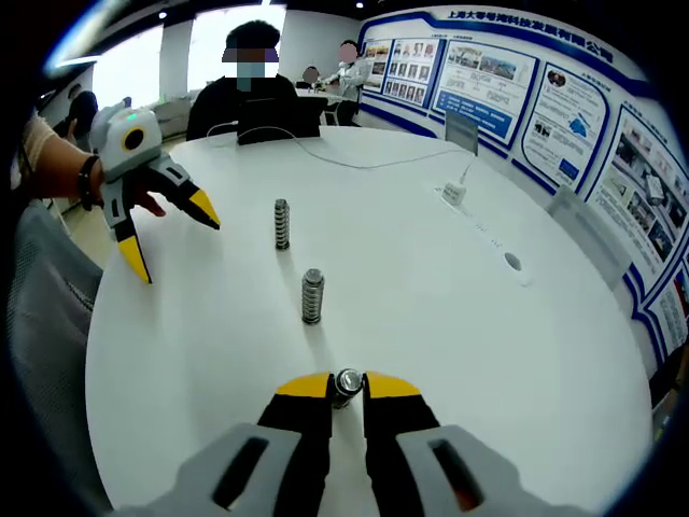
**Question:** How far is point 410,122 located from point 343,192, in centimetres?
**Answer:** 296.0 cm

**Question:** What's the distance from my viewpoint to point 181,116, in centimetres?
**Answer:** 253.3 cm

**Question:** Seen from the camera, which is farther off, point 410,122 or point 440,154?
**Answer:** Point 410,122

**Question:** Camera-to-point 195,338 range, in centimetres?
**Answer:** 15.3 cm

